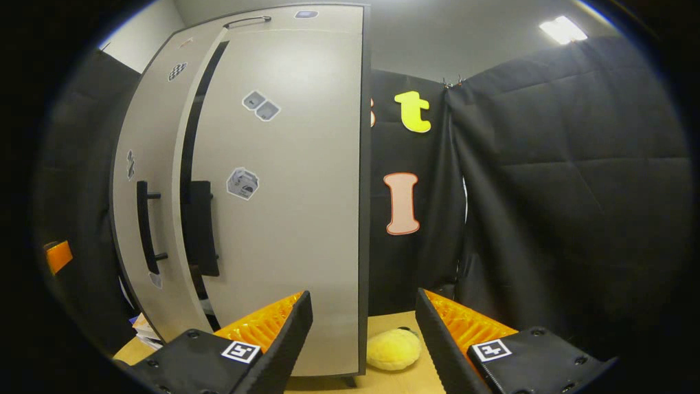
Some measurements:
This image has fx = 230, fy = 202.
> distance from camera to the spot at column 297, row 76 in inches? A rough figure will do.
About 11 inches
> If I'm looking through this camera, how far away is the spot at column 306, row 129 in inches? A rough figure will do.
About 11 inches
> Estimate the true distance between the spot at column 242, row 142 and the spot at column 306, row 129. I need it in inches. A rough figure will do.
About 3 inches
